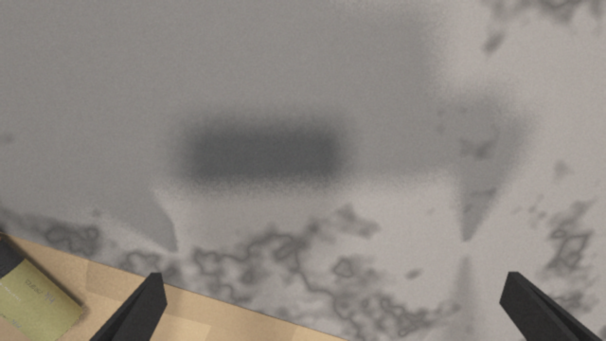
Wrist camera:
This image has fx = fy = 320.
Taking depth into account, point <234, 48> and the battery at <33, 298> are 96 mm apart.
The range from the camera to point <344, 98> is 91 mm.
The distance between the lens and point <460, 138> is 97 mm.
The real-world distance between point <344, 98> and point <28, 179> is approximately 95 mm.
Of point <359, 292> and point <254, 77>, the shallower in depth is point <254, 77>.
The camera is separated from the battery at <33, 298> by 98 mm.
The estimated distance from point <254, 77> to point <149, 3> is 30 mm.
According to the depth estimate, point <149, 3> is 80 mm from the camera.
